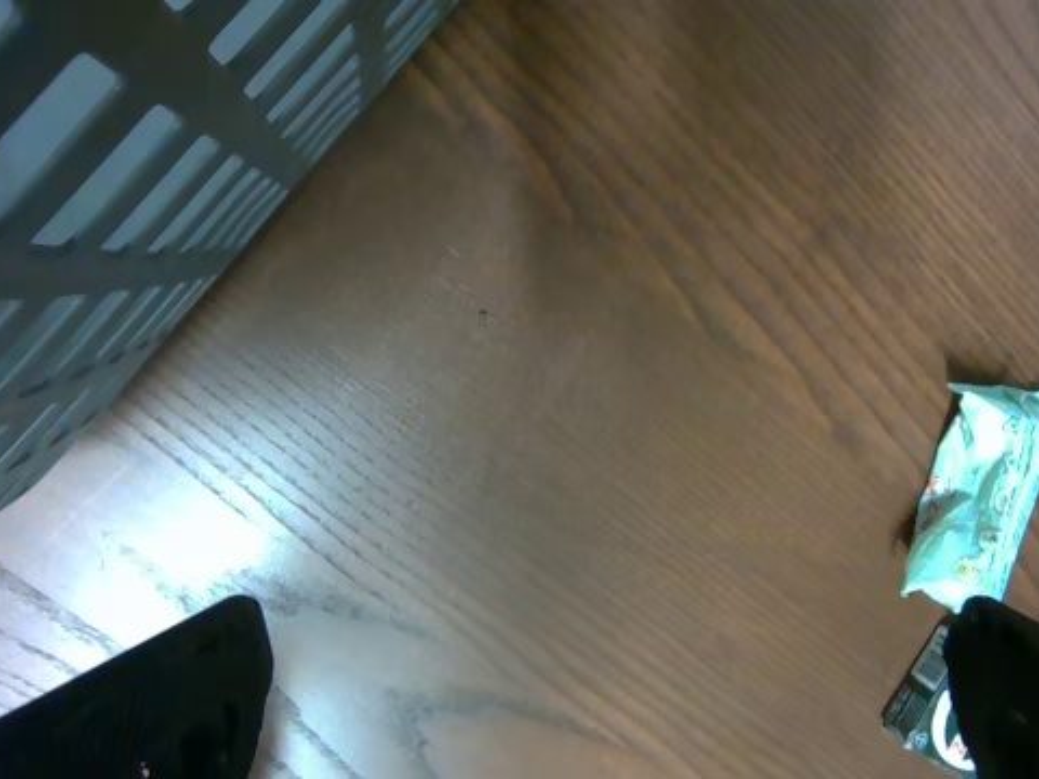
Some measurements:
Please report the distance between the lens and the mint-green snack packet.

Estimated at 13.1 in.

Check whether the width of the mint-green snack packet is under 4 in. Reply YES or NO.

YES.

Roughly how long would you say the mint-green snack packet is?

Roughly 4.3 in.

